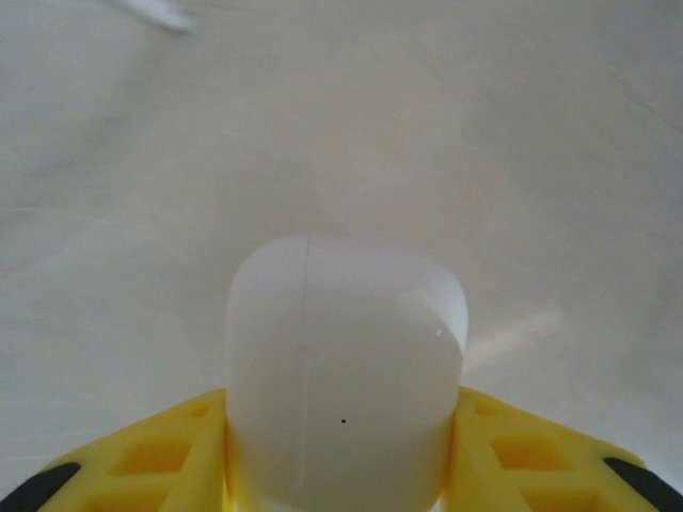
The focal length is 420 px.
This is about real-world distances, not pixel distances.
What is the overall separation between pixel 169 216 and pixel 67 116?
3.8 centimetres

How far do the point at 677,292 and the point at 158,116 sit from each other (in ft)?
0.641

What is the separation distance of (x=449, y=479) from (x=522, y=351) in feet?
0.292

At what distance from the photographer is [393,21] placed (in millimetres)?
128

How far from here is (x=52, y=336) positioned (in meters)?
0.125

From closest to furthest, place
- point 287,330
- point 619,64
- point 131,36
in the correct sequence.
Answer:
point 287,330
point 131,36
point 619,64

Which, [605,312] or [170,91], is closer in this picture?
[170,91]

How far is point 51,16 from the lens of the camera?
11.3 centimetres

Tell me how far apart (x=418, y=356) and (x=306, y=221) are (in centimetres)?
7.2

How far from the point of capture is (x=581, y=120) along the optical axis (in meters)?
0.143

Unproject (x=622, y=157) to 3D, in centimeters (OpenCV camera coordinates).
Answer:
(10.2, -3.6, 14.8)

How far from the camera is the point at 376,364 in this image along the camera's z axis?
0.070m

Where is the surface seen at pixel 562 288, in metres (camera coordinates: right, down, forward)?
(0.083, 0.011, 0.152)

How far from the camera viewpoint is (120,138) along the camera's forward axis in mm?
120

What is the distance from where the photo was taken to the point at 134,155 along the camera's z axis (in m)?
0.122

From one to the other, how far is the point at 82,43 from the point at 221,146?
0.046m

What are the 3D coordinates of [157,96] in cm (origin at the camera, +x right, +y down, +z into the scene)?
(-5.1, -4.7, 12.0)

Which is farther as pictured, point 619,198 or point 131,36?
point 619,198

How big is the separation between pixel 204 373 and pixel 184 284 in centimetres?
3.0

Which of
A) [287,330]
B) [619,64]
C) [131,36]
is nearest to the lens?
[287,330]

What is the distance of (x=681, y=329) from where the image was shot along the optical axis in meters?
0.163

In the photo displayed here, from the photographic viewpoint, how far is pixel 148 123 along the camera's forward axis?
12.1cm

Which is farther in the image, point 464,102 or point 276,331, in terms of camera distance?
point 464,102
